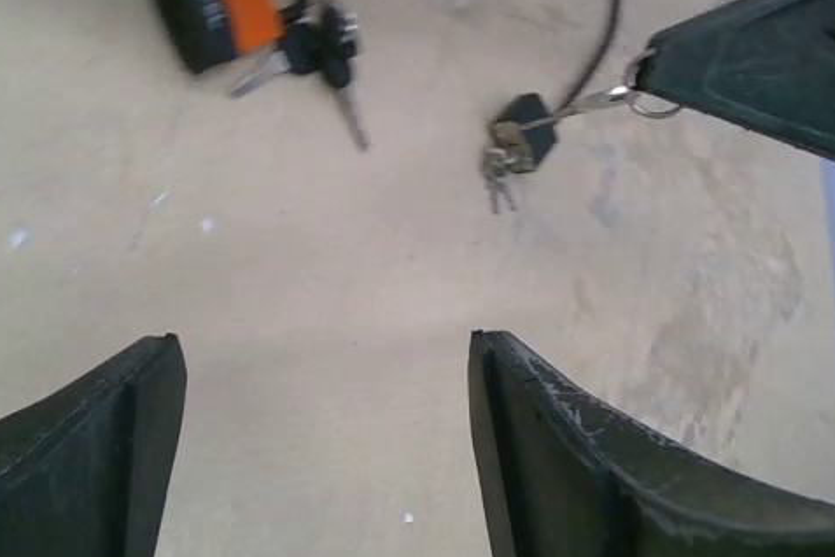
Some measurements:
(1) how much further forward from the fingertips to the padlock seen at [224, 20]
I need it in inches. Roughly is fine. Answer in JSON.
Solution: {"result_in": 7}
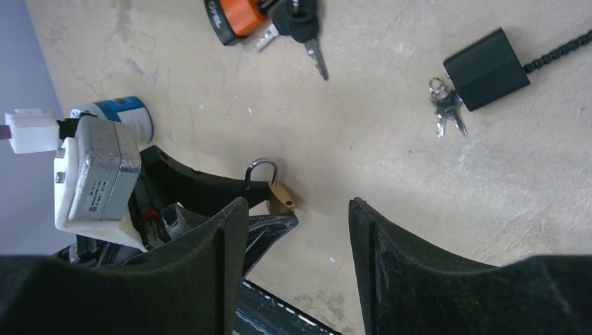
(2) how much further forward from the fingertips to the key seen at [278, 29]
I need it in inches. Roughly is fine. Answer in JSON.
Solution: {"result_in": 6}
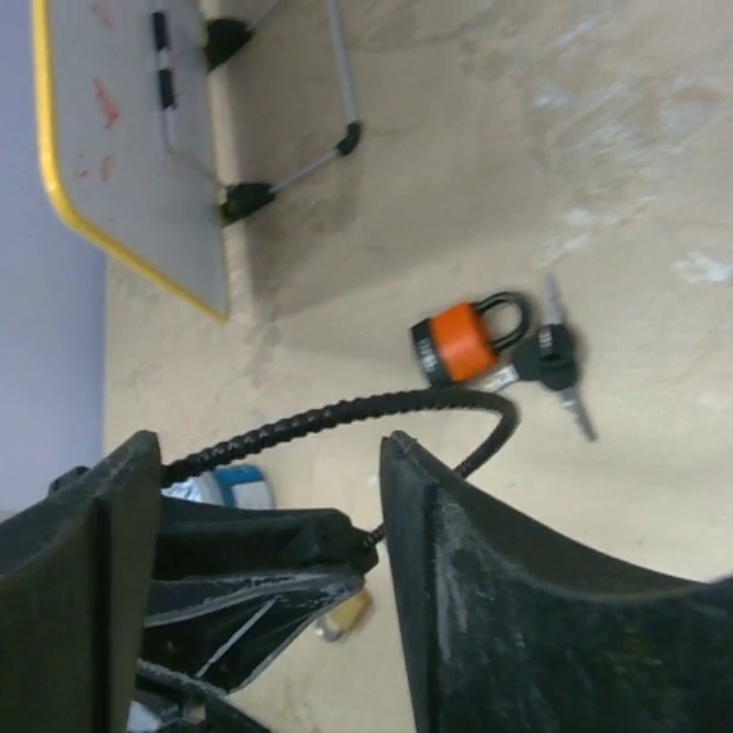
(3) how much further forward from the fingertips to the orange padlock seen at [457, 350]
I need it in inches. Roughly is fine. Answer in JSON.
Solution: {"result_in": 7}
